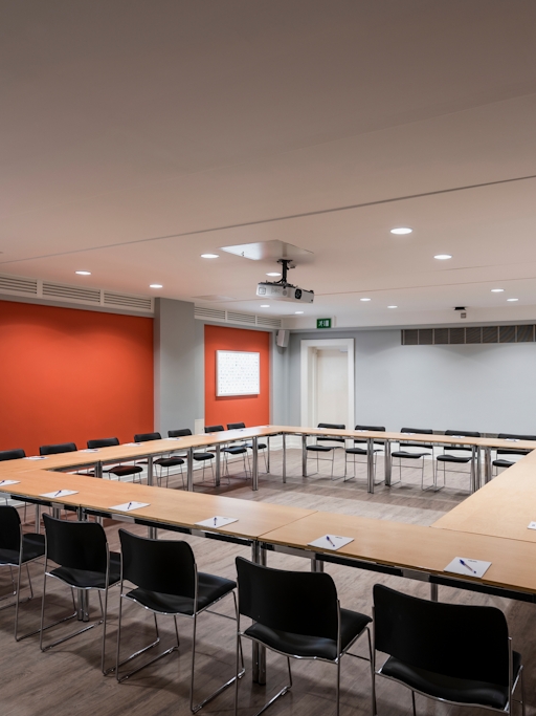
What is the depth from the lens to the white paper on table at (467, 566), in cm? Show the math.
Edges: (448, 563), (486, 571)
True size across the view ~ 16.5 cm
Size in the image = sqrt((486 - 448)**2 + (571 - 563)**2) = 39 px
Focal length ~ 590 px
Distance = focal length * true size / size in the image = 590 * 16.5 / 39 = 249.6 cm
